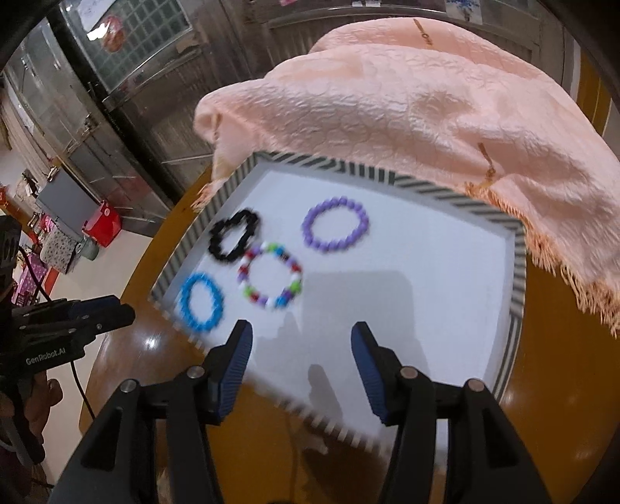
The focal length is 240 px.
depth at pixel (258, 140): 29.5 centimeters.
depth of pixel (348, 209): 24.5 centimeters.
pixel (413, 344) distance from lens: 17.0 centimeters.
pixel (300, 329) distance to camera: 20.0 centimeters.
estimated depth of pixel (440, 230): 20.6 centimeters.
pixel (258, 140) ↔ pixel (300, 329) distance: 25.4 centimeters.
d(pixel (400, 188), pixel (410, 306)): 12.1 centimeters.
